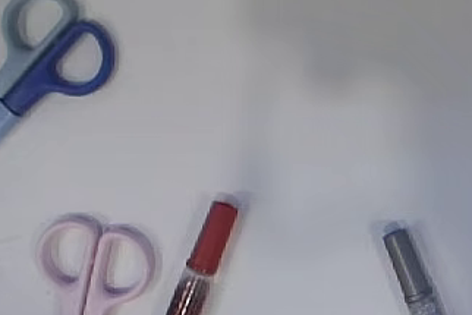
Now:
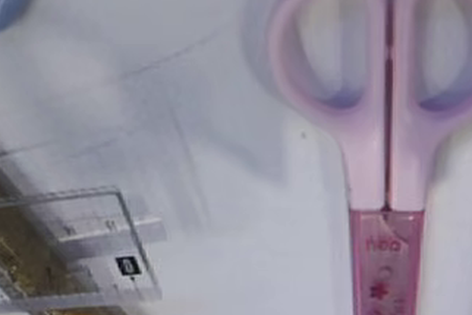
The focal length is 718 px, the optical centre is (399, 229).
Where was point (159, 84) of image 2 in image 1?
out of view
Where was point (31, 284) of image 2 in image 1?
out of view
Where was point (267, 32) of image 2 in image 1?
[42, 241]
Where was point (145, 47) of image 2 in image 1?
out of view
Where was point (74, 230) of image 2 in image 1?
out of view
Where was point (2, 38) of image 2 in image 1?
out of view
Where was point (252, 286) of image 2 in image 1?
out of view
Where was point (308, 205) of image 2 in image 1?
out of view
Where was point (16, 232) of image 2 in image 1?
out of view
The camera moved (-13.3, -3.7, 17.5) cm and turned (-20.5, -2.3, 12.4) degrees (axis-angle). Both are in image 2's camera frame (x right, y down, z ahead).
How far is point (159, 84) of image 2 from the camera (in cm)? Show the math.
Same point in image 1: out of view, so can't triangulate
Depth ≈ 16.5 cm
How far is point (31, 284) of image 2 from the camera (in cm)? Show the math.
Same point in image 1: out of view, so can't triangulate
Depth ≈ 17.6 cm
